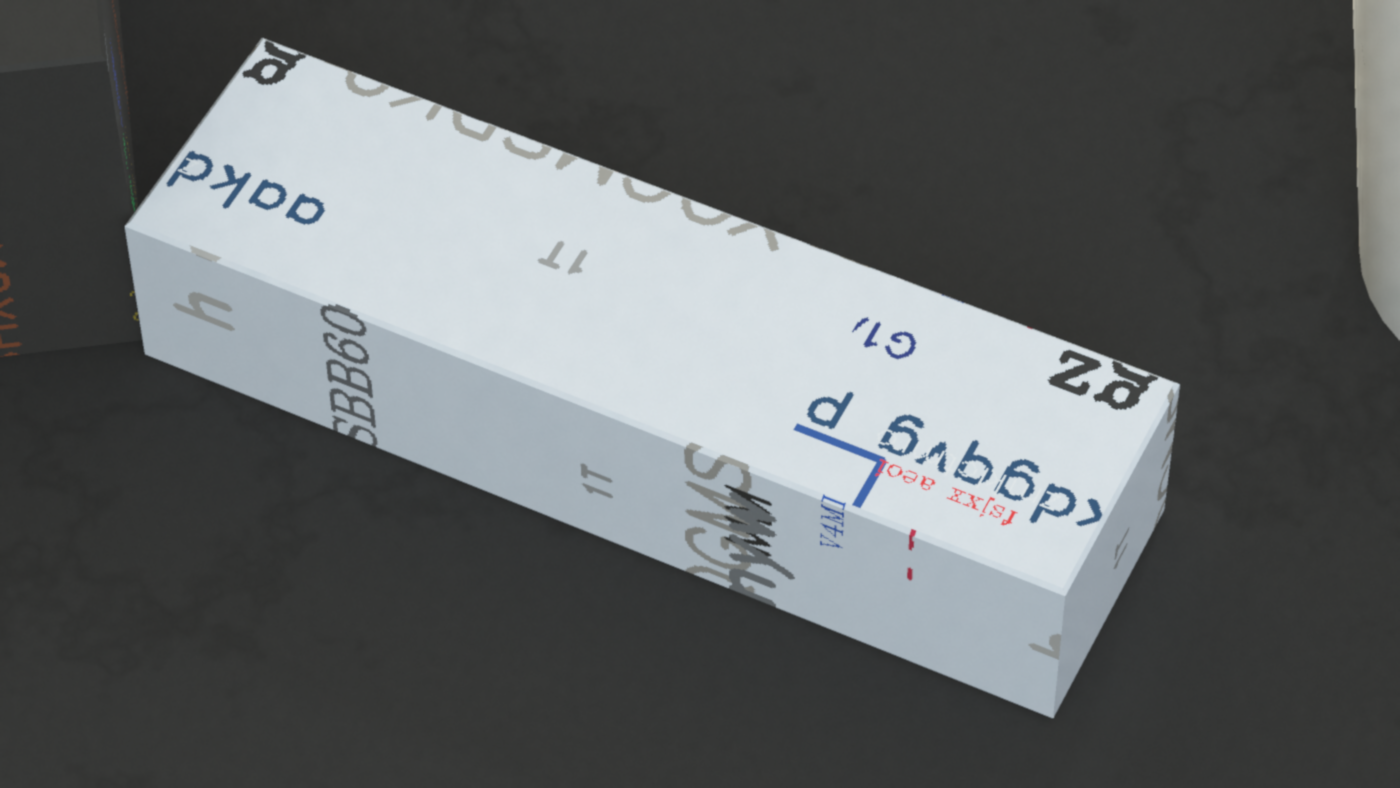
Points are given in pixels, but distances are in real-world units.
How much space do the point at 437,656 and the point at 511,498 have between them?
34 millimetres

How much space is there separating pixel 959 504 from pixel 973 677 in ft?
0.118

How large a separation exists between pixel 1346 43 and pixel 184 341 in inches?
8.87

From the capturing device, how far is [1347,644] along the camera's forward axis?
807mm

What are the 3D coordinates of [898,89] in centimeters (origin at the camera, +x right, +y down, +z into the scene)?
(3.7, -5.6, 88.2)

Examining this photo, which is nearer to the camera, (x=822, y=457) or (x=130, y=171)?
(x=822, y=457)

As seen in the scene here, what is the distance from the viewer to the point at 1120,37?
89.0 cm

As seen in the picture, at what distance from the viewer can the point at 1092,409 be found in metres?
0.790

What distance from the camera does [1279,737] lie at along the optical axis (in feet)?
2.609

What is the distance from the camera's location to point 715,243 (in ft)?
2.663

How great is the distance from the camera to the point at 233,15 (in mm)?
894

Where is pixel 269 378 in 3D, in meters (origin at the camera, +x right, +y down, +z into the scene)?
(-0.075, -0.003, 0.831)

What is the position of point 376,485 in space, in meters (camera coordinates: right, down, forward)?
(-0.056, 0.016, 0.828)

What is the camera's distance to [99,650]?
31.77 inches

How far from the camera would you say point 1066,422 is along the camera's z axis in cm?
78.8

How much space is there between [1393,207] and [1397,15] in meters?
0.053

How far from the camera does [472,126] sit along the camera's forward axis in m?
0.828

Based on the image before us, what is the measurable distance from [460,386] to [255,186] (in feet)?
0.171

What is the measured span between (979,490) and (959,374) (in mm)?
24

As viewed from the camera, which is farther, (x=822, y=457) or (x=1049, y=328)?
(x=1049, y=328)
